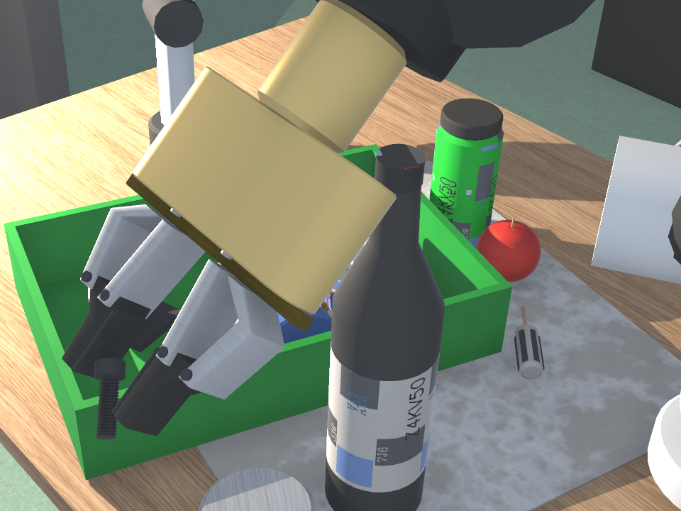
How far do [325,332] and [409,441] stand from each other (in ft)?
0.471

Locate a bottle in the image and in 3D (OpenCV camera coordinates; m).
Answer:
(384, 355), at (0.029, 0.065, 0.690)

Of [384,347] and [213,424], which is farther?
[213,424]

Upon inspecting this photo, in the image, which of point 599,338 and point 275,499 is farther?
point 599,338

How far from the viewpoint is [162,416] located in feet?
1.346

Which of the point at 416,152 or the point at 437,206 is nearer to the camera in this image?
the point at 416,152

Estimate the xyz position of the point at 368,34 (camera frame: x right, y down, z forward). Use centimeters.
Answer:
(1.0, -8.2, 39.4)

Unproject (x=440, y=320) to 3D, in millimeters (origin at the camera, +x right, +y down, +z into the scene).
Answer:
(66, 43, 700)

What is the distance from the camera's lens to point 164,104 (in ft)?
3.880

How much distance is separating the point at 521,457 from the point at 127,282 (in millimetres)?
517

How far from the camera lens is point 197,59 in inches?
55.65

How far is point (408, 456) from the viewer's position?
0.755 metres

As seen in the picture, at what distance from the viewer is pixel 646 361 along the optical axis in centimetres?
95.5

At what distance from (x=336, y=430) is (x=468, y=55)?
2730mm

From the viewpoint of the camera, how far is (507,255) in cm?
100.6

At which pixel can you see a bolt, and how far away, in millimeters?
(108,394), 419 millimeters

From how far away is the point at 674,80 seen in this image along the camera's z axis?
3089 mm

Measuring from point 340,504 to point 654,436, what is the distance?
0.843 feet

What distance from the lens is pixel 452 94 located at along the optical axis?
1.360m
